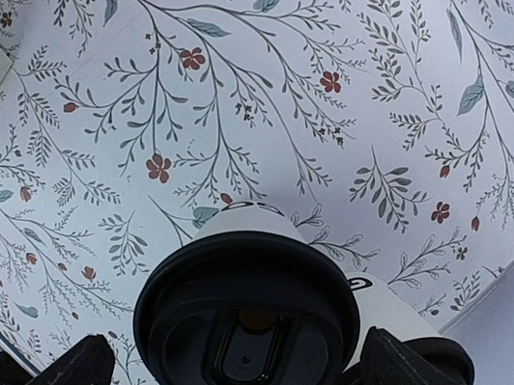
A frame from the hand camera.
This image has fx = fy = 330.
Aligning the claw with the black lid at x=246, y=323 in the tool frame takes 0.4 cm right and 0.0 cm up.
